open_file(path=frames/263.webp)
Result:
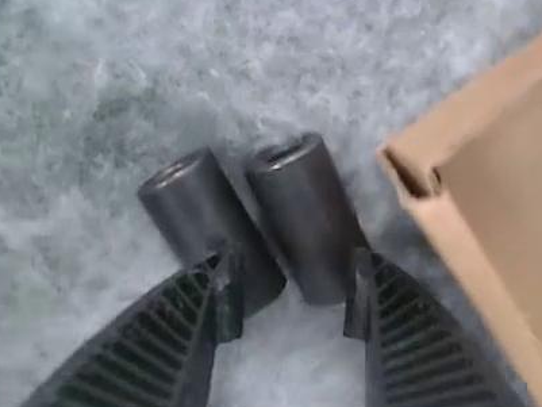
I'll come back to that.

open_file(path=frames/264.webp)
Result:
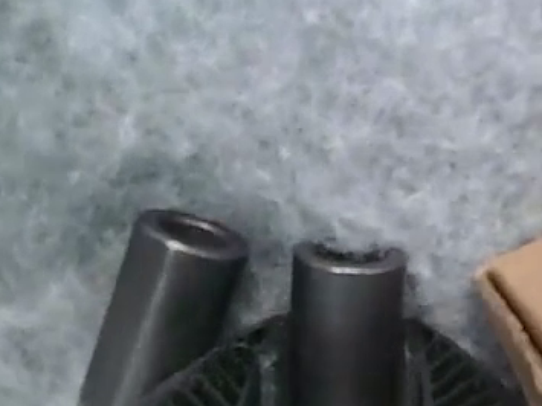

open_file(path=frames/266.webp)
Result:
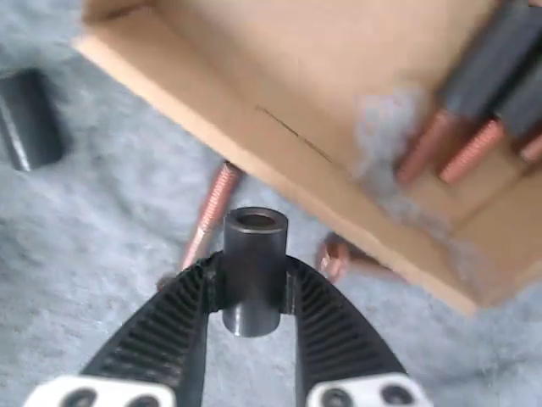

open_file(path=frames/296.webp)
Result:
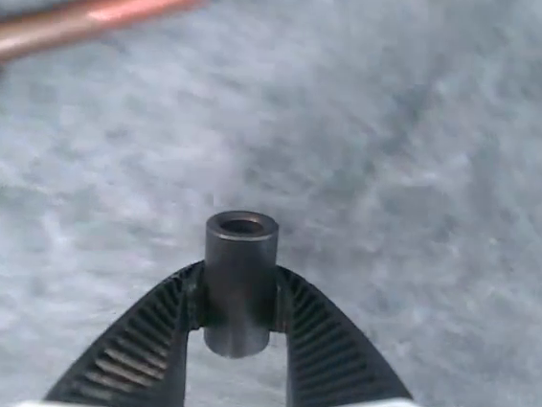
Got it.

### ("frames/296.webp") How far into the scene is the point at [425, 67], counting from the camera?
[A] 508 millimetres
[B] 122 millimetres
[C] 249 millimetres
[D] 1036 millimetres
[B]

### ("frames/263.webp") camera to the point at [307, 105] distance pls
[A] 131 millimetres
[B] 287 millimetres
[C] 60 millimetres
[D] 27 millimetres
[A]

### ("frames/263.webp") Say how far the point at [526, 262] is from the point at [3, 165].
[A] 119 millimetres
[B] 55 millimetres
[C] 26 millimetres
[A]

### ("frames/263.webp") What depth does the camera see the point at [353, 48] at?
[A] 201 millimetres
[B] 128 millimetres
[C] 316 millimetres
[B]

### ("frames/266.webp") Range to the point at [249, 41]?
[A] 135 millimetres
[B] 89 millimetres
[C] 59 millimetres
[A]

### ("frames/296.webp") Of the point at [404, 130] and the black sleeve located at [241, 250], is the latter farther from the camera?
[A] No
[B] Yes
[A]

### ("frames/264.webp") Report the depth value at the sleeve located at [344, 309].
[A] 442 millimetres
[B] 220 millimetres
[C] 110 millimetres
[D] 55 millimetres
[C]

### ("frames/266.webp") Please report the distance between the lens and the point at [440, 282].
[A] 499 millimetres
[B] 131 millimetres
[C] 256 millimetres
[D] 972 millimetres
[B]

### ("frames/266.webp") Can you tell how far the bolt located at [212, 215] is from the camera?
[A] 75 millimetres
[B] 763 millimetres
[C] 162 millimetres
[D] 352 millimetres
[C]

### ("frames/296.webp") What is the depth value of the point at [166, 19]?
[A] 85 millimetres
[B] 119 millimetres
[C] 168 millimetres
[B]

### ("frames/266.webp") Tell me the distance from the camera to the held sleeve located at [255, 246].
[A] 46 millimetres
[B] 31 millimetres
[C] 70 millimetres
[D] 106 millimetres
[D]

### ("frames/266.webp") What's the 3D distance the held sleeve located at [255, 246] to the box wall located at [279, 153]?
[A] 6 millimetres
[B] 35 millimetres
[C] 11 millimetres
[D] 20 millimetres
[B]

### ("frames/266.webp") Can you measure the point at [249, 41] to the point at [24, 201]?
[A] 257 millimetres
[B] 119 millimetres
[B]

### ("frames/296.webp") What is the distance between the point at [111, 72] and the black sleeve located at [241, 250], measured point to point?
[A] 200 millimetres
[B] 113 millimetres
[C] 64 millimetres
[C]

